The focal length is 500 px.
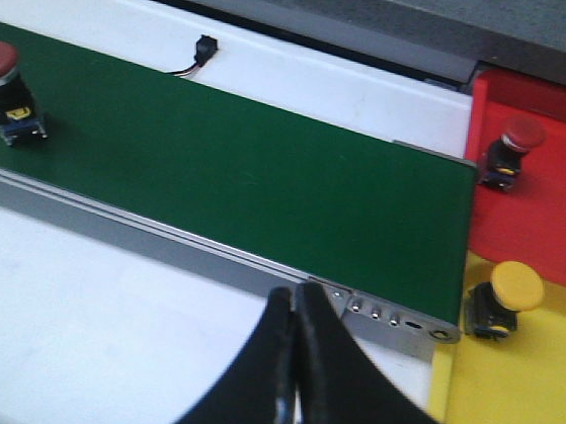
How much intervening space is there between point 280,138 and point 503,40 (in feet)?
0.859

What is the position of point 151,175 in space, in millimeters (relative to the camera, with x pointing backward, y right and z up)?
(-399, -105, 29)

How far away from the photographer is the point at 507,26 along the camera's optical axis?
49.9 cm

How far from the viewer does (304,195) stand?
40.0cm

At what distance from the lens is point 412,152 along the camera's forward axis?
0.433 metres

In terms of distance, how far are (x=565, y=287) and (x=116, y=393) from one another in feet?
1.198

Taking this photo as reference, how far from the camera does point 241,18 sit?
0.611 metres

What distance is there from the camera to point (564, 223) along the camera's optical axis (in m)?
0.486

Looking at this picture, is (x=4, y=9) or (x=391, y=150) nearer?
(x=391, y=150)

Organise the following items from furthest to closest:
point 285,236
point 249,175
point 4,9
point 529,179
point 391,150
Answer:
point 4,9, point 529,179, point 391,150, point 249,175, point 285,236

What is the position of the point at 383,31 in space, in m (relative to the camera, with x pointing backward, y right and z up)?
(-0.542, 0.111, 0.199)

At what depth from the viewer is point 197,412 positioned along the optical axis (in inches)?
2.72

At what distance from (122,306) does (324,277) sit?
171 mm

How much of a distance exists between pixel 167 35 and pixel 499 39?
0.372 metres

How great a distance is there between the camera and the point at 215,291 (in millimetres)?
426

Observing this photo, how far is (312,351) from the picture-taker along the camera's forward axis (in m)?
0.086

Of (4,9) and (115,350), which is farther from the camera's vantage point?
(4,9)

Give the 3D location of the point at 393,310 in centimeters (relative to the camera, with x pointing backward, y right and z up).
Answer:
(-35.6, 7.8, -6.9)

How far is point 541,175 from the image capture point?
1.696 ft

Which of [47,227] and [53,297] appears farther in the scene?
[47,227]

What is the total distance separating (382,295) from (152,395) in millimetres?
184

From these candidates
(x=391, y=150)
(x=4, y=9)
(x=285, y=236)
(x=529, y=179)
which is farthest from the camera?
(x=4, y=9)

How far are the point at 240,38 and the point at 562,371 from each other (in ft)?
1.569
